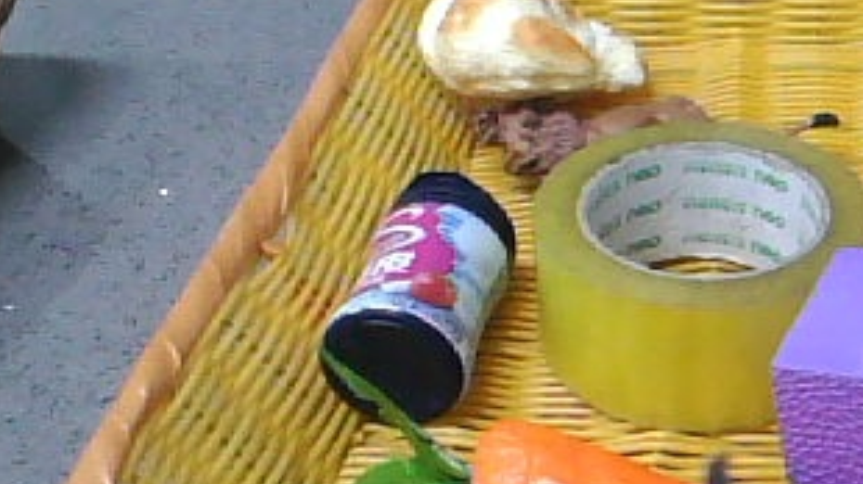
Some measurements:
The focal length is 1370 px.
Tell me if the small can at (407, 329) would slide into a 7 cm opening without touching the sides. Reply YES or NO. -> YES
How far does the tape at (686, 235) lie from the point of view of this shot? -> 49.5 cm
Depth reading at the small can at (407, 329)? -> 41.5 cm
